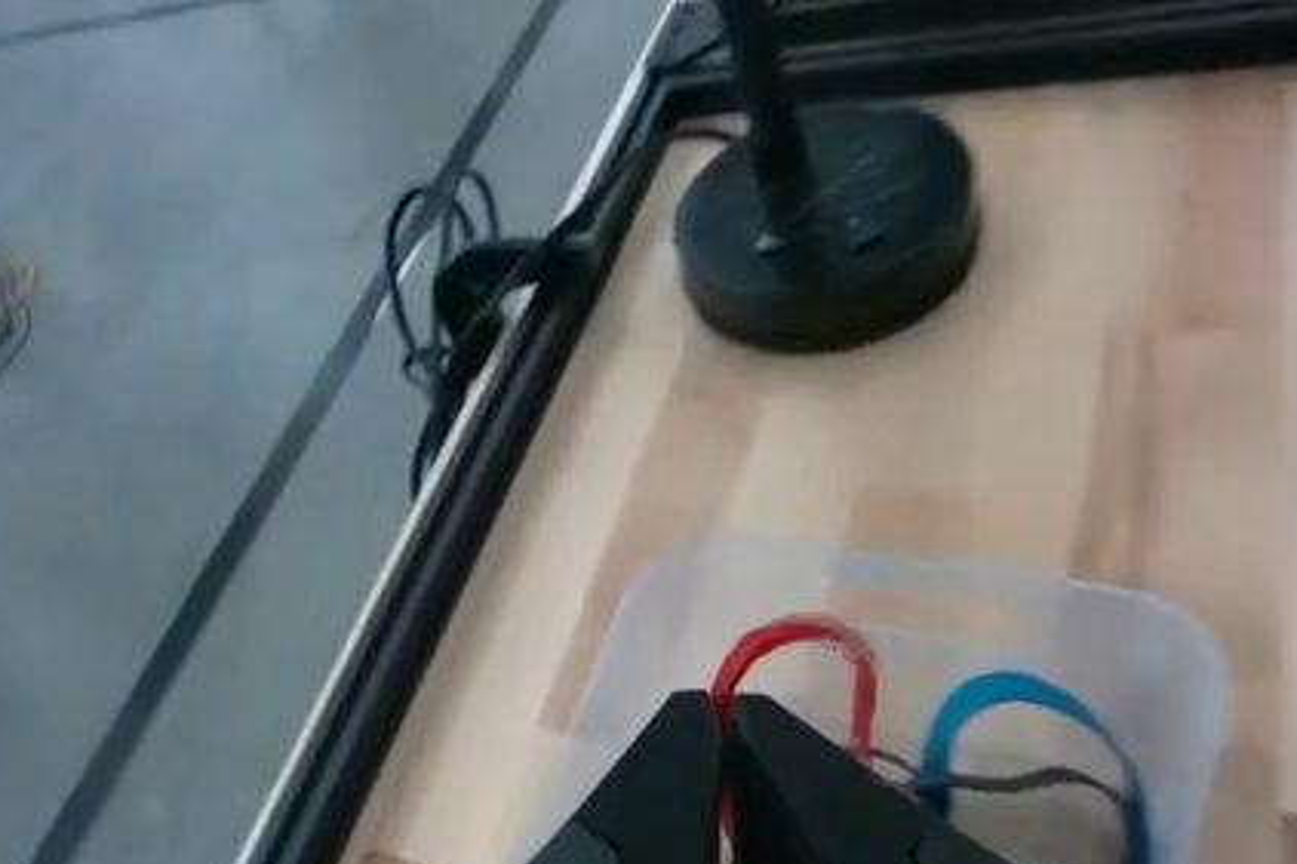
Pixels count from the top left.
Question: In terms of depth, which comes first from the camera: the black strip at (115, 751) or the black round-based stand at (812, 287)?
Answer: black round-based stand

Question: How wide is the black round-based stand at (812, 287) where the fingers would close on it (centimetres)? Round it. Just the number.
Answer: 12

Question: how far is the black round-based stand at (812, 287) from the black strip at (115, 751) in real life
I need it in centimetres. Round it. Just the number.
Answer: 158

